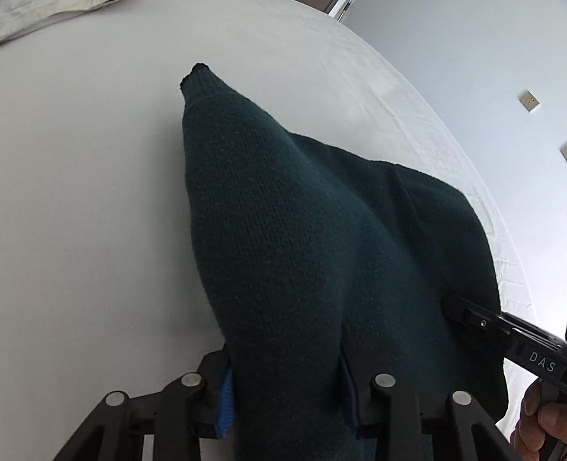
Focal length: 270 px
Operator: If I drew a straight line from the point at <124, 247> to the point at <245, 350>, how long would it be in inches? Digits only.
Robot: 3.6
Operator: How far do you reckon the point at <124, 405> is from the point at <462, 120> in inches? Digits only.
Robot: 61.0
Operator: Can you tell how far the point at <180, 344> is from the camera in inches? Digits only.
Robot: 4.6
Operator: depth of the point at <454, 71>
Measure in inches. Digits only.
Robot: 41.7
